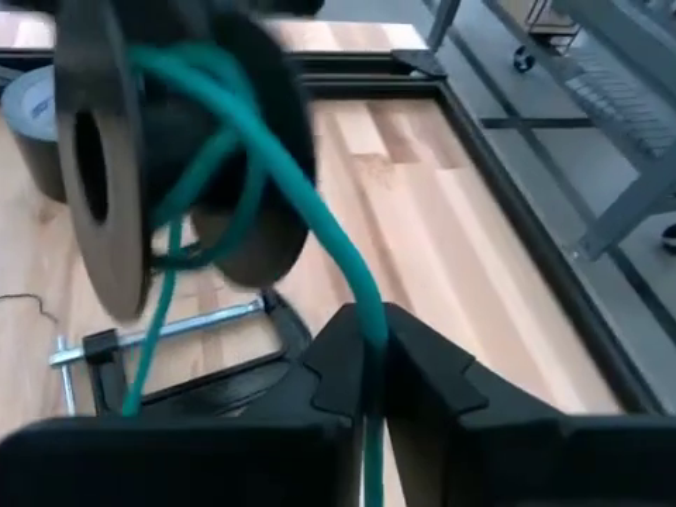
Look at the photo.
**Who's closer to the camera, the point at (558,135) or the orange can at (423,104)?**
I can't answer that: there isn't an orange can in the photo.

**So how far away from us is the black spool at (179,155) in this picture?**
Around 8.8 cm.

